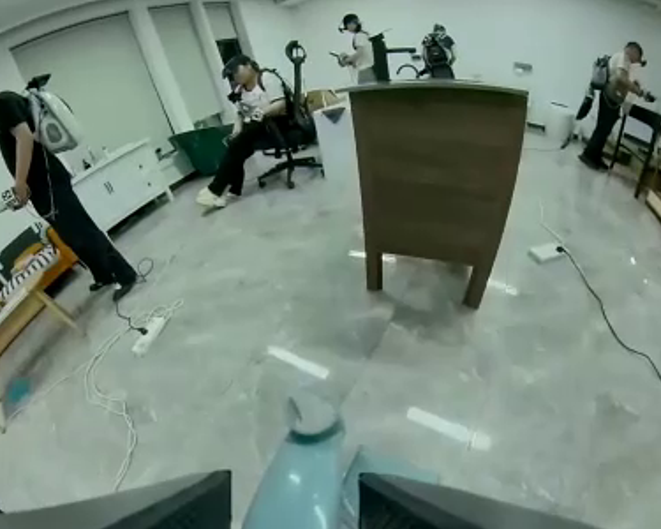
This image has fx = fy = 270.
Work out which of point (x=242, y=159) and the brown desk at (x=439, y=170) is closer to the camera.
the brown desk at (x=439, y=170)
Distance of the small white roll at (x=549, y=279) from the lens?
This image doesn't seem to have a small white roll in it.
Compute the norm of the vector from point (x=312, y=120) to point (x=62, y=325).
about 2.536 metres
